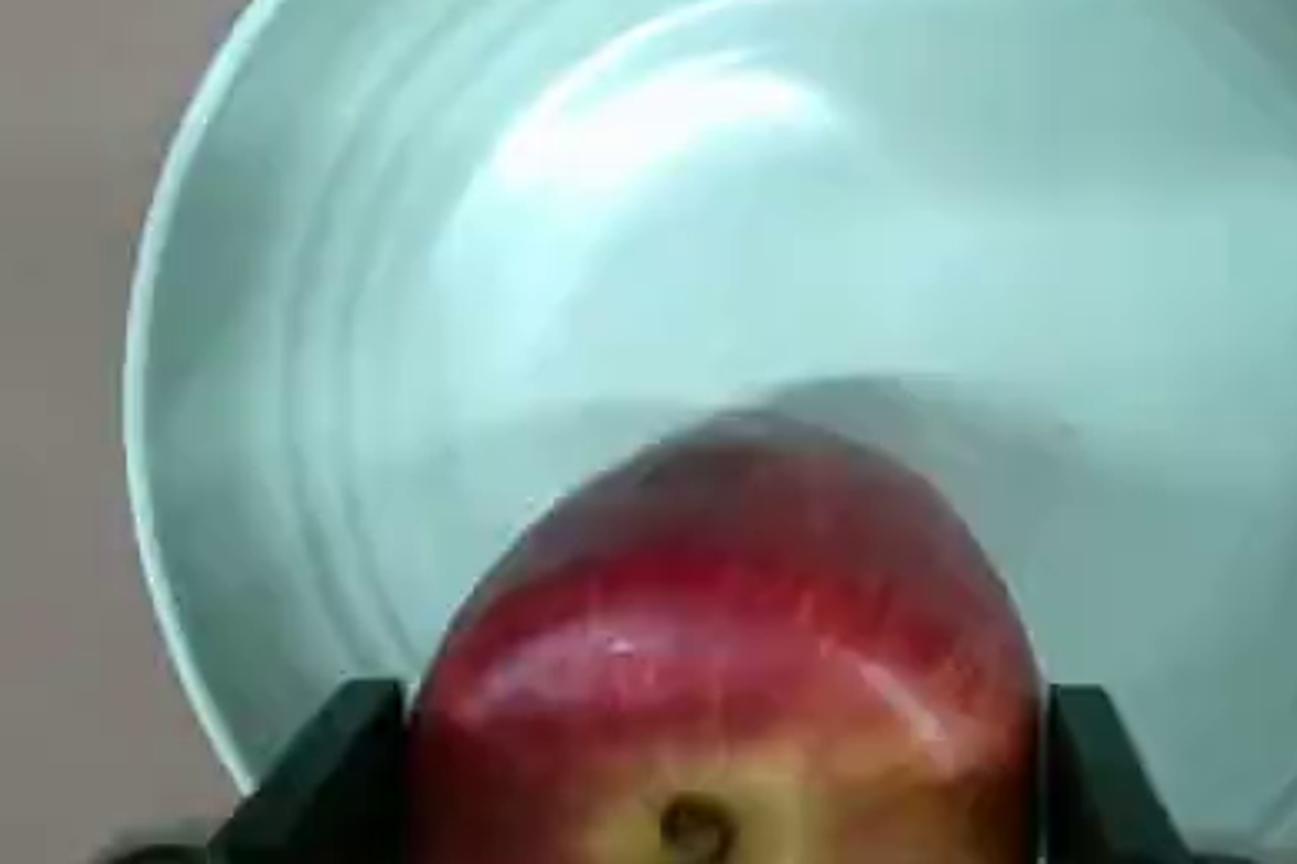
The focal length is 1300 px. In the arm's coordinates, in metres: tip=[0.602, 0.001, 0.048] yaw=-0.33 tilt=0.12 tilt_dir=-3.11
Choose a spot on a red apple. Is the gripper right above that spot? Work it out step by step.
Red apple: at (721, 802)
Spot straight below the gripper: (730, 721)
Gap right in the image ≈ 0.005 m
Gap up in the image ≈ 0.008 m, ignoring height (the point only appears below the landing spot because of the viewpoint)
Image right, in the arm's axes = (cos(yaw), sin(yaw)) = (cos(-0.33), sin(-0.33)) = (0.946, -0.324)
Image up, in the arm's axes = (-sin(yaw), cos(yaw)) = (0.324, 0.946)
Move = gap right × image right + gap up × image up = 0.005 × (0.946, -0.324) + 0.008 × (0.324, 0.946) = (0.007, 0.006) m
Goal = tip + move = (0.602, 0.001) + (0.007, 0.006) = (0.609, 0.007) m
Length of the move = √(0.007² + 0.006²) = 0.009 m
Lined up (within 0.02 m)? 0.009 < 0.02, so yes
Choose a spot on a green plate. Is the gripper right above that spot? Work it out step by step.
Green plate: at (861, 151)
Spot straight below the gripper: (730, 721)
Gap right in the image ≈ 0.012 m
Gap up in the image ≈ 0.067 m
Image right, in the arm's axes = (cos(yaw), sin(yaw)) = (cos(-0.33), sin(-0.33)) = (0.946, -0.324)
Image up, in the arm's axes = (-sin(yaw), cos(yaw)) = (0.324, 0.946)
Move = gap right × image right + gap up × image up = 0.012 × (0.946, -0.324) + 0.067 × (0.324, 0.946) = (0.033, 0.059) m
Goal = tip + move = (0.602, 0.001) + (0.033, 0.059) = (0.635, 0.060) m
Length of the move = √(0.033² + 0.059²) = 0.068 m
Lined up (within 0.02 m)? 0.068 ≥ 0.02, so no
